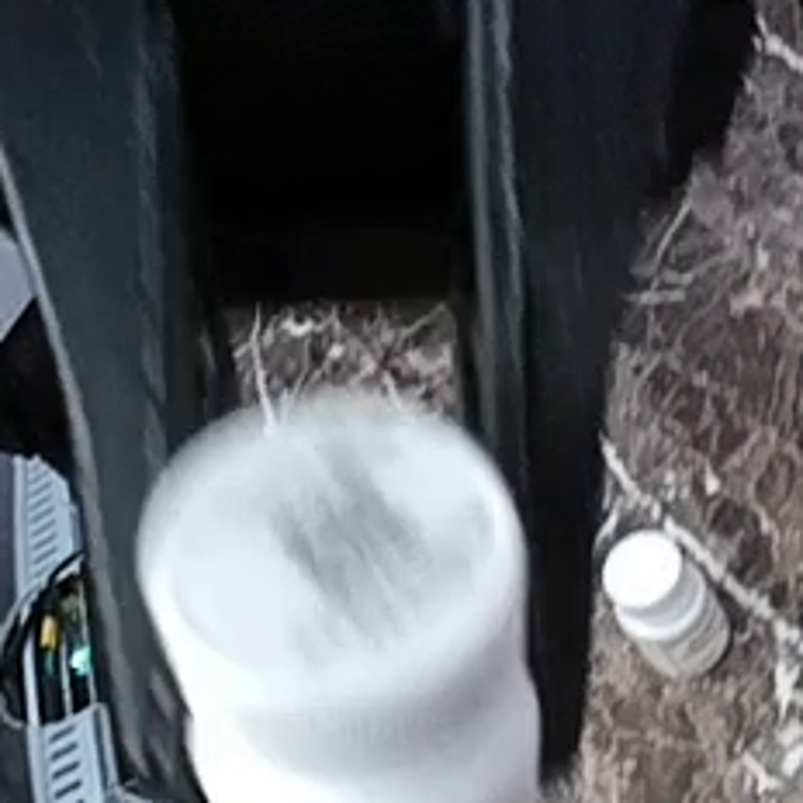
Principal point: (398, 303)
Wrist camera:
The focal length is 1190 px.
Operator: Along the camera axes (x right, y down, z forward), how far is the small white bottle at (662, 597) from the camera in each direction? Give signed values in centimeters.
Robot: 8.9, 9.8, 38.4
